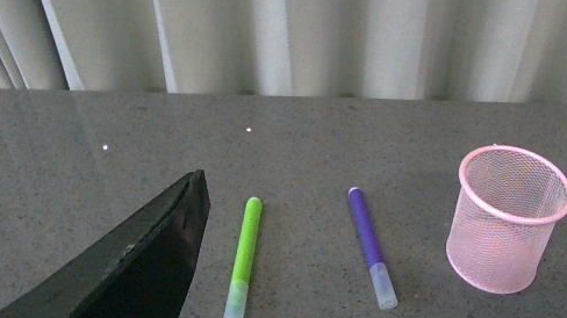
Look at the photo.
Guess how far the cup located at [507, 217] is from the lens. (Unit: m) The cup located at [507, 217] has a depth from the camera of 0.342 m.
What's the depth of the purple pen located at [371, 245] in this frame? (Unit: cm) In this image, the depth of the purple pen located at [371, 245] is roughly 42.1 cm.
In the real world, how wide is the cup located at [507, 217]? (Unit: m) For the cup located at [507, 217], the width is 0.075 m.
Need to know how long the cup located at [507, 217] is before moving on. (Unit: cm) The maximum extent of the cup located at [507, 217] is roughly 12.4 cm.
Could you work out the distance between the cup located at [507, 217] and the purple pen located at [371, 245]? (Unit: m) The actual distance between the cup located at [507, 217] and the purple pen located at [371, 245] is close to 0.133 m.
